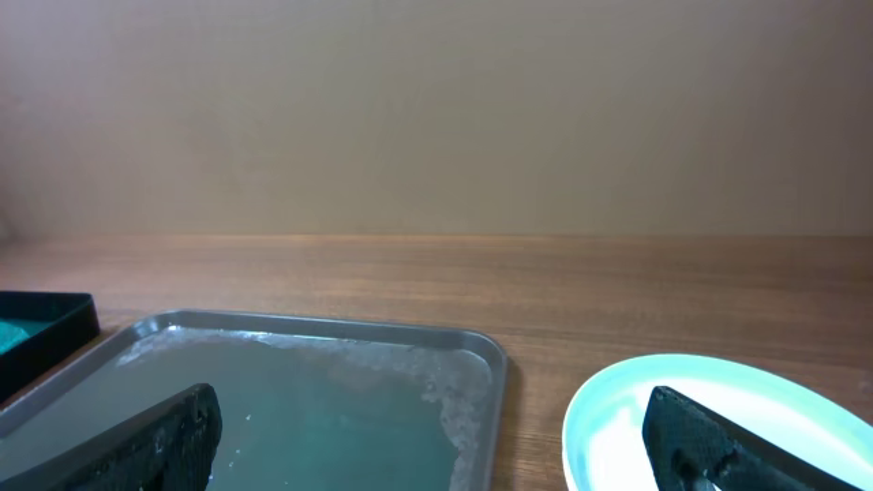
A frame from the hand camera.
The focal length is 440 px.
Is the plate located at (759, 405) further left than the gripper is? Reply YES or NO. NO
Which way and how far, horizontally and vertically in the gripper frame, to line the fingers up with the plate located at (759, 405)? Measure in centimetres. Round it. right 22 cm / down 16 cm
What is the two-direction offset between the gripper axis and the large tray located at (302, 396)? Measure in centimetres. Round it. left 11 cm / down 20 cm
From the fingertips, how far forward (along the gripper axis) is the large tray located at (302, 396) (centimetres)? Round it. 21 cm
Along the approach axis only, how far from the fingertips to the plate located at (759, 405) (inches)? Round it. 6 in
